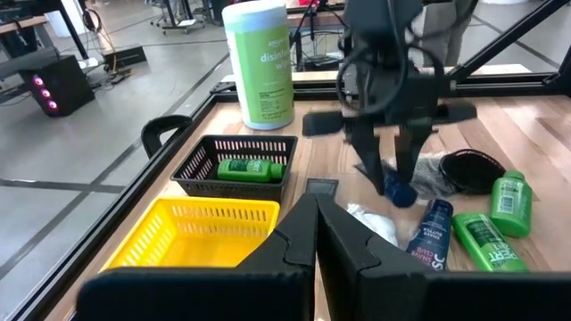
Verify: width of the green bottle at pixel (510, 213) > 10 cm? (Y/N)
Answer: N
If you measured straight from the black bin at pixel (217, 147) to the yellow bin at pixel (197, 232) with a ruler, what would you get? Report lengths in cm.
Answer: 15.3 cm
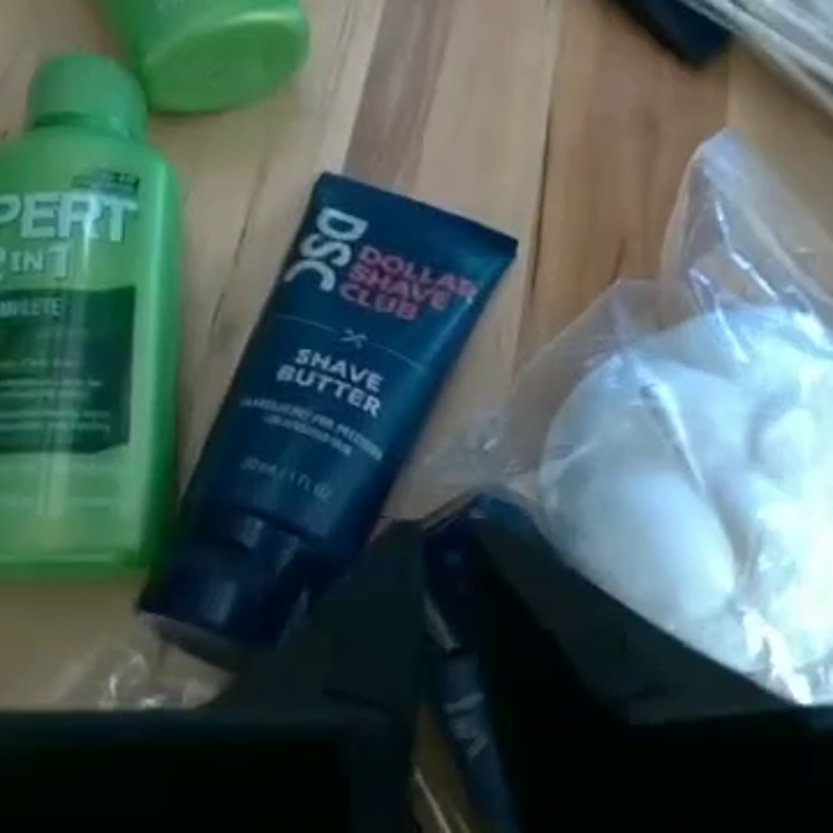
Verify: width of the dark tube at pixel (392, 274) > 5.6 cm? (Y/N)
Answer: N
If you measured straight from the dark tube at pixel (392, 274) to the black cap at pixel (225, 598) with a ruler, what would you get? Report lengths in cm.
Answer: 6.3 cm
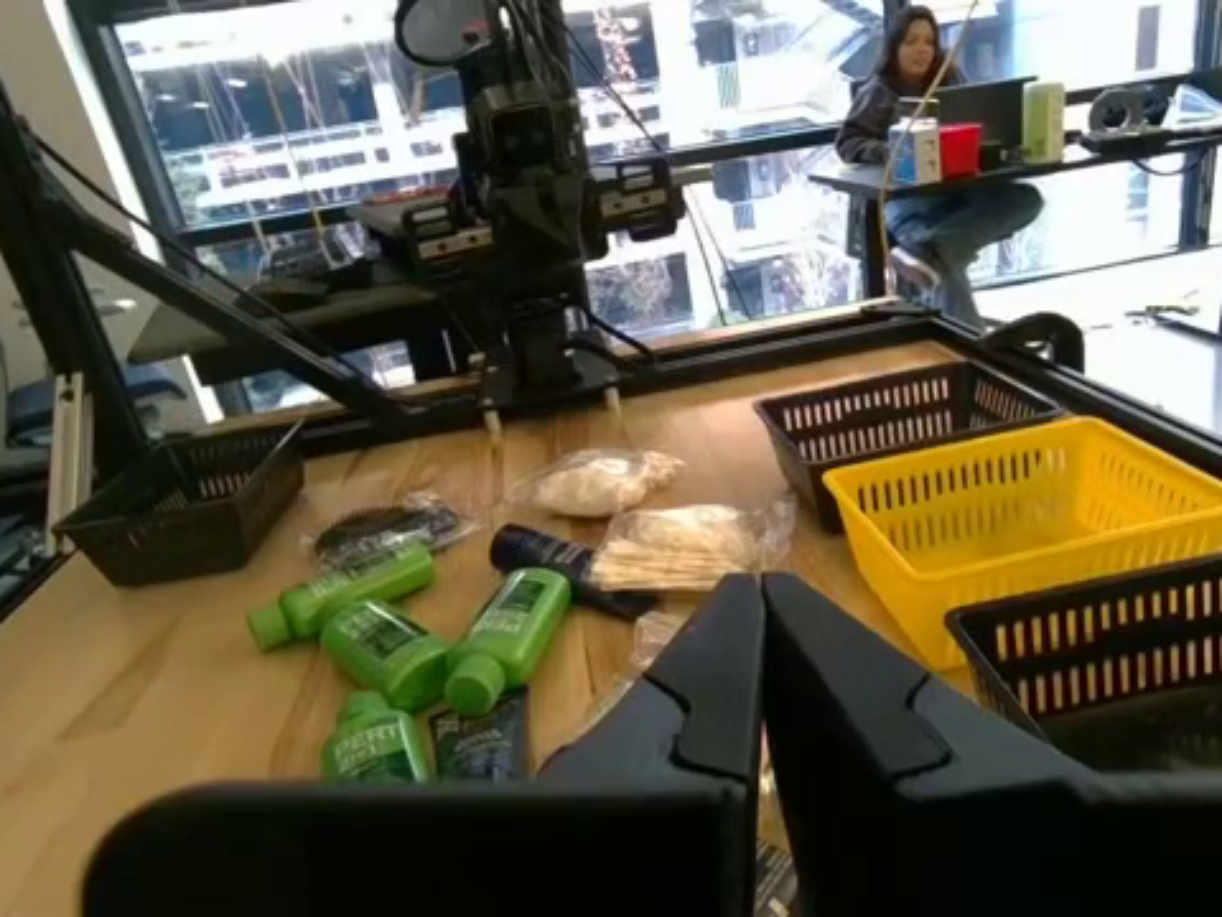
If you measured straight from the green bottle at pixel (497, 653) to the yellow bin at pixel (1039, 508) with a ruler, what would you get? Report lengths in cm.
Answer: 28.8 cm
